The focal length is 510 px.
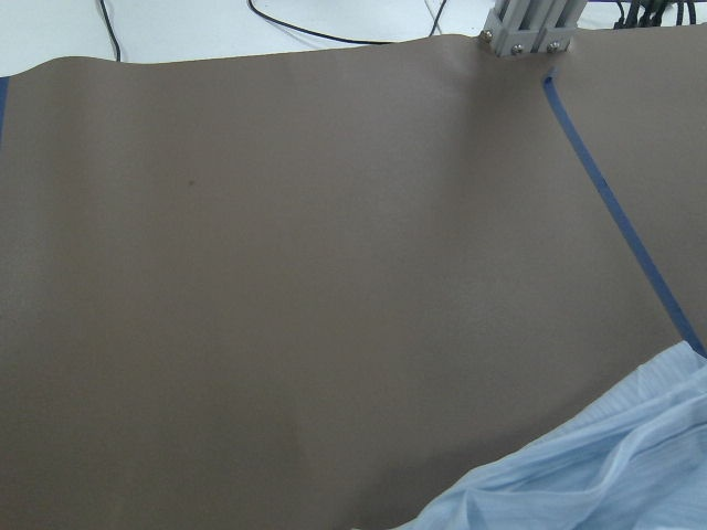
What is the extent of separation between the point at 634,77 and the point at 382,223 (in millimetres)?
271

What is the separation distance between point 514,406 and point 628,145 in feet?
0.766

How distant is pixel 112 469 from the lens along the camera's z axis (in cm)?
24.2

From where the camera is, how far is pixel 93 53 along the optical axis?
1.671ft

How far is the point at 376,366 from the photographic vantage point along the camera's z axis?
0.282m

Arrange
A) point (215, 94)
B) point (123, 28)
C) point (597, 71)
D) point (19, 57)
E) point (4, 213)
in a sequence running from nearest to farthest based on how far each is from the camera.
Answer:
point (4, 213), point (215, 94), point (597, 71), point (19, 57), point (123, 28)

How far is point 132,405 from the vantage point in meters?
0.257

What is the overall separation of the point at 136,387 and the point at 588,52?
1.416 feet

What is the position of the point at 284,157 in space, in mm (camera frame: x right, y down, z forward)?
(-47, -74, 344)

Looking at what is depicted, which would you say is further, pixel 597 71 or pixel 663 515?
pixel 597 71

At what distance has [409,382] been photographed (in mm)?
280

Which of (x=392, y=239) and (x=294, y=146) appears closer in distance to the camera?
(x=392, y=239)

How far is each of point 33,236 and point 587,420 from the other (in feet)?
1.057

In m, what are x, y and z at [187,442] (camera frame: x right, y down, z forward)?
(-0.082, 0.086, 0.252)

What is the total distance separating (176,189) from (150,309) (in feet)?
0.271

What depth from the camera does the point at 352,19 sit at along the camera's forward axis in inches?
23.05

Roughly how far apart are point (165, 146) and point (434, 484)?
0.860 feet

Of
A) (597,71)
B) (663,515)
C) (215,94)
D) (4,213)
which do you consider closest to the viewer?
(663,515)

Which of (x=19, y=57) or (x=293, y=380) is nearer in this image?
(x=293, y=380)

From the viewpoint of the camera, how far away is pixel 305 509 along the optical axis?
24.4cm

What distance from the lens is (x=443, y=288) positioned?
0.310m

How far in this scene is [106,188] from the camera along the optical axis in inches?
12.43

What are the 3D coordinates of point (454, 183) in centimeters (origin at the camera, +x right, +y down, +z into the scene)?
(6.9, -5.7, 35.0)
